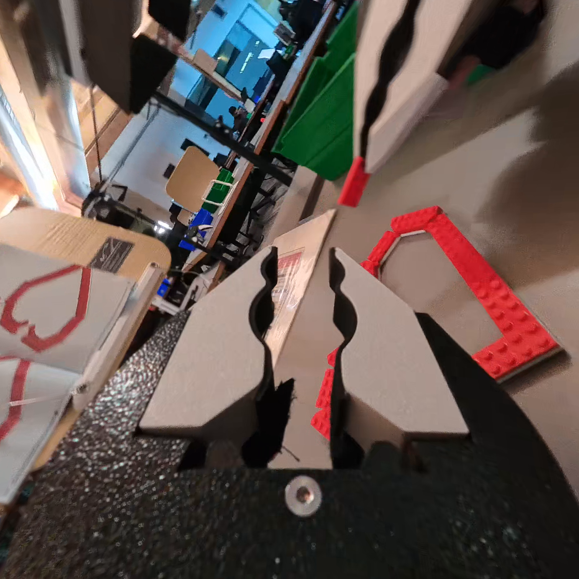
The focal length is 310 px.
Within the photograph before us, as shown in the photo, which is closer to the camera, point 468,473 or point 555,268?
point 468,473

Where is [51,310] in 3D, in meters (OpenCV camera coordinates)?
(-0.279, 0.024, 0.373)

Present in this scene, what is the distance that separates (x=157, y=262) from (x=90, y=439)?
0.46 metres

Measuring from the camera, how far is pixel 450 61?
144 mm

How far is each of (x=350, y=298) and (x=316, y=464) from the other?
0.611ft

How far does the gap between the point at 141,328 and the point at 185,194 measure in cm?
189.7

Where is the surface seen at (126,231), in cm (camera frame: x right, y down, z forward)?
(-26.4, -9.5, 50.9)

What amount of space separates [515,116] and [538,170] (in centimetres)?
6.5

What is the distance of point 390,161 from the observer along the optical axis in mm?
351

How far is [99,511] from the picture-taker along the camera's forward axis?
0.174 feet

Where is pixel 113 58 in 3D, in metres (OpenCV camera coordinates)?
(-0.247, -0.327, 0.435)

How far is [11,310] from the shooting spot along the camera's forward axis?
1.189 ft

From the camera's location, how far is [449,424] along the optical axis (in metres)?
0.06

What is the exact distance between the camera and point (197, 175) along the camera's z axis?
73.37 inches

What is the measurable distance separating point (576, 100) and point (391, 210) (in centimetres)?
14.8

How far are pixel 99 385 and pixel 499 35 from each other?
439mm

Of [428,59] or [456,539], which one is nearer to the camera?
[456,539]

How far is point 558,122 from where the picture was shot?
186 millimetres

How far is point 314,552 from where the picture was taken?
0.04 metres

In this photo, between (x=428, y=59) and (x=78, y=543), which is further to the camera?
(x=428, y=59)

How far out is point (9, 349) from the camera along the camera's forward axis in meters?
0.35
